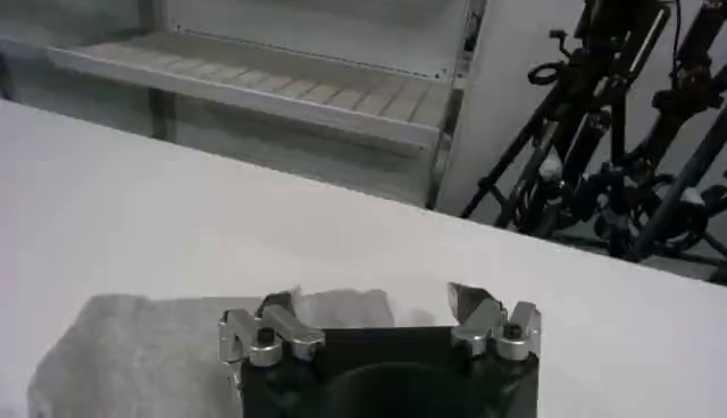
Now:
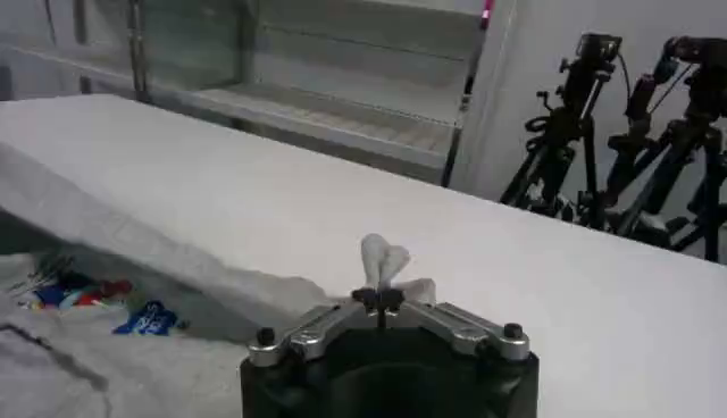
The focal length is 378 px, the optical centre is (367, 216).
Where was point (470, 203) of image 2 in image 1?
[514, 253]
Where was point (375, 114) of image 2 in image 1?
[333, 68]
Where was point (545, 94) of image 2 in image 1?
[561, 35]
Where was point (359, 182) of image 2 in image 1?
[312, 227]
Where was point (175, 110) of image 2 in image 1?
[56, 77]
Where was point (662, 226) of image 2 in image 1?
[698, 199]
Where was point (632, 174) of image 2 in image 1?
[674, 139]
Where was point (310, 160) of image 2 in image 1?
[223, 182]
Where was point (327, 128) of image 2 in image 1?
[268, 96]
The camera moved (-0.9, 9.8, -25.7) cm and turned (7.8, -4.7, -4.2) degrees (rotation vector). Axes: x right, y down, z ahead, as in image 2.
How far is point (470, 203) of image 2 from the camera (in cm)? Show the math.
In image 1: (514, 253)
Lens distortion: small
With the camera's turn undone = (514, 253) rotated by (-7.8, 4.7, 4.2) degrees = (550, 321)
Shift in y = 321 − 203 = 118 px
Pixels from centre = 321 − 216 = 105 px
Depth = (focal length × move down − pixels from centre × move ahead) ÷ shift = (378 × 9.8 − 105 × (-25.7)) ÷ 118 = (3704.4 − (-2698.5)) ÷ 118 = 6402.9 ÷ 118 = 54.3 cm
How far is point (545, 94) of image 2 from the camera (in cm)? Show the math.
In image 1: (561, 35)
Lens distortion: small
With the camera's turn undone = (561, 35) rotated by (-7.8, 4.7, 4.2) degrees = (602, 103)
Shift in x = 602 − 545 = 57 px
Pixels from centre = 602 − 367 = 235 px
Depth = (focal length × move right − pixels from centre × move ahead) ÷ shift = (378 × (-0.9) − 235 × (-25.7)) ÷ 57 = (-340.2 − (-6039.5)) ÷ 57 = 5699.3 ÷ 57 = 100.0 cm
